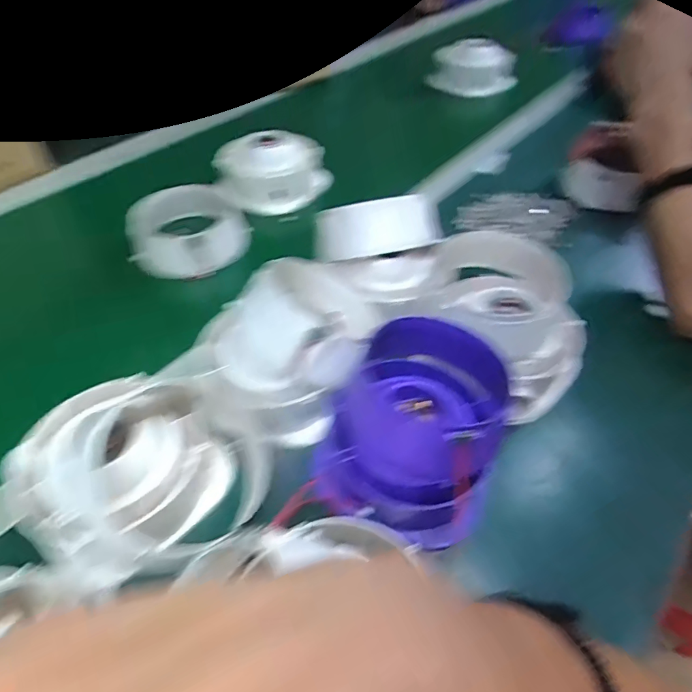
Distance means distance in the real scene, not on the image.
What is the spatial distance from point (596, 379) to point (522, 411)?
0.407 meters

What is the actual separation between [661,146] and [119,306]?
31.99 inches

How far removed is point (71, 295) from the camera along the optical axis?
0.773m

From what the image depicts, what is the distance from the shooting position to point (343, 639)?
0.099m

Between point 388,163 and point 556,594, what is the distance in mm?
1010

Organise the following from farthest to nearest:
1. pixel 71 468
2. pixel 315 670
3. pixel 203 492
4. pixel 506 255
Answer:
1. pixel 506 255
2. pixel 203 492
3. pixel 71 468
4. pixel 315 670

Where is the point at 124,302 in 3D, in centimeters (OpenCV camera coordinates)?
(-38.9, -7.7, 82.2)

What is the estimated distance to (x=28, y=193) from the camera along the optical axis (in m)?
0.654

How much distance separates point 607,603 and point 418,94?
3.710ft

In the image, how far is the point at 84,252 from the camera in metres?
0.764

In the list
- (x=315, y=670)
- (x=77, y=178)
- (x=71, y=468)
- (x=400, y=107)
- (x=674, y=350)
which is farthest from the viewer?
(x=400, y=107)

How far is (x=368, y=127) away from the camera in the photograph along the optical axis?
106.7cm

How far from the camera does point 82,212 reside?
0.739 meters

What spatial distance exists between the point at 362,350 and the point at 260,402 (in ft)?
0.326

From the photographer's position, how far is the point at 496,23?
120.8 cm

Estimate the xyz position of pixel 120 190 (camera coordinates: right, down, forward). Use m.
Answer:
(-0.363, -0.250, 0.752)

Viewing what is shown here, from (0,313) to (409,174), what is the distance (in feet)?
2.705

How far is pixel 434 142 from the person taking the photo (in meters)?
1.000

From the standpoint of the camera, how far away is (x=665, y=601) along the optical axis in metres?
0.853

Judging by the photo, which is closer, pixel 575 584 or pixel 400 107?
pixel 575 584

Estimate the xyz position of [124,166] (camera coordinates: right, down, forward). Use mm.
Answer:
(-349, -283, 736)

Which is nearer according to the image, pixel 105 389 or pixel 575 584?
pixel 105 389

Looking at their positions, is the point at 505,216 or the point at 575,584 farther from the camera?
the point at 575,584
